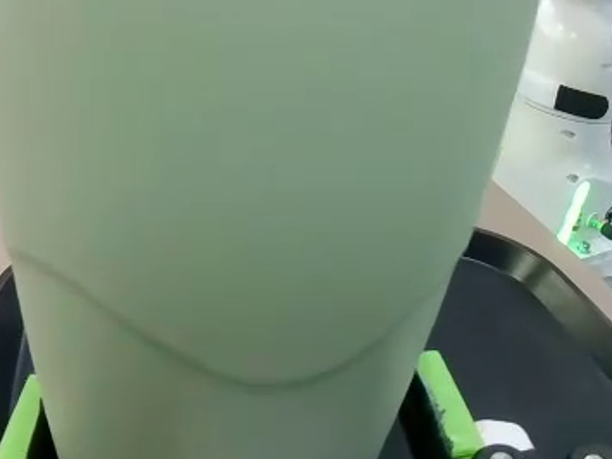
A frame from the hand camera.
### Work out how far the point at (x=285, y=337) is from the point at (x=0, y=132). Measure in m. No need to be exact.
0.04

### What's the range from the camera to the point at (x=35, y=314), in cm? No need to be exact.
8

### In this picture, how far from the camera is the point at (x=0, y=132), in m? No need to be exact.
0.06

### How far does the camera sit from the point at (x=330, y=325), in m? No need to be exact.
0.07

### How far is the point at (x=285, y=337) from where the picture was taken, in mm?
71

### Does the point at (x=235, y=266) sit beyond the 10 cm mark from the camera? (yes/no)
No.

